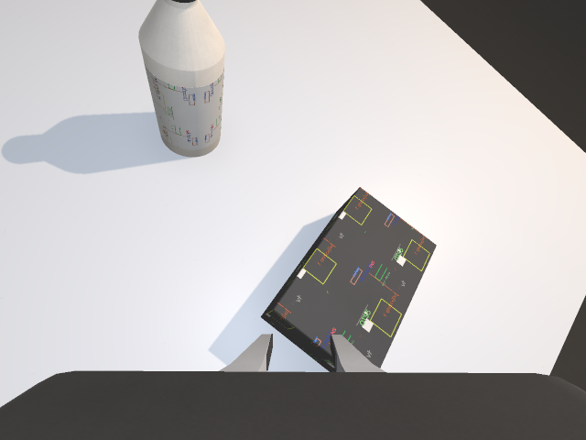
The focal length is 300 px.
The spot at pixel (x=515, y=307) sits thirty-nine centimetres from the camera.
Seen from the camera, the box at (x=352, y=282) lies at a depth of twenty-seven centimetres.
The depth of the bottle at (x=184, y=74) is twenty-five centimetres.
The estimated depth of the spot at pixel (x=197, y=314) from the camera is twenty-nine centimetres.
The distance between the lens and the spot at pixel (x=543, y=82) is two hundred five centimetres.
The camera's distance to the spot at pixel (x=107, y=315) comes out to twenty-seven centimetres.
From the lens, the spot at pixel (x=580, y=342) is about one hundred twenty-seven centimetres away.
